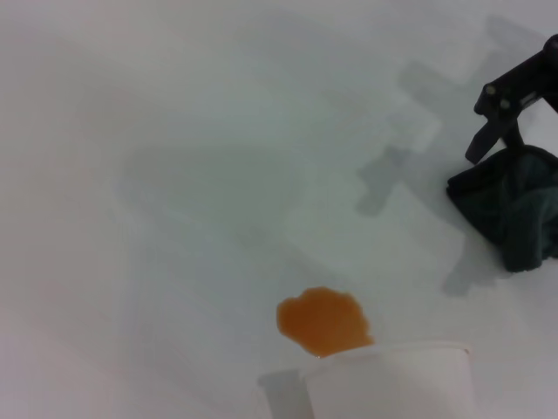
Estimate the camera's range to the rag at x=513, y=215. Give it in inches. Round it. 13 inches
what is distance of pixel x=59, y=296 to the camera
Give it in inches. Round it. 10 inches
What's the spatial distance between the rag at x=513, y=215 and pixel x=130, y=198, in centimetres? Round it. 23 centimetres
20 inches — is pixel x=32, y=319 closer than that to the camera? yes
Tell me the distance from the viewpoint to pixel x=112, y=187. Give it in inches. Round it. 11 inches
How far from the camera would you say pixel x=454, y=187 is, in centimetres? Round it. 36 centimetres
